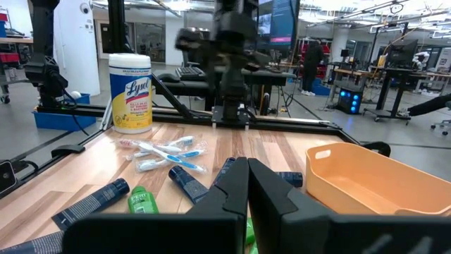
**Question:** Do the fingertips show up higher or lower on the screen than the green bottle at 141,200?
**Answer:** higher

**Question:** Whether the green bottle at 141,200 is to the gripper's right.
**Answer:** no

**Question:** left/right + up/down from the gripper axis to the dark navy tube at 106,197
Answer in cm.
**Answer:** left: 19.6 centimetres, down: 16.9 centimetres

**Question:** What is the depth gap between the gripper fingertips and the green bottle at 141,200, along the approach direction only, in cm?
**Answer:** about 18.5 centimetres

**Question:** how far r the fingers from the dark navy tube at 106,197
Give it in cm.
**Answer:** about 32.5 centimetres

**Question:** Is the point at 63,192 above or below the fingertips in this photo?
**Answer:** below

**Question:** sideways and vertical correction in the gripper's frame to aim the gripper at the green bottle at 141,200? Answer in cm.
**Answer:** left: 13.6 centimetres, down: 16.6 centimetres

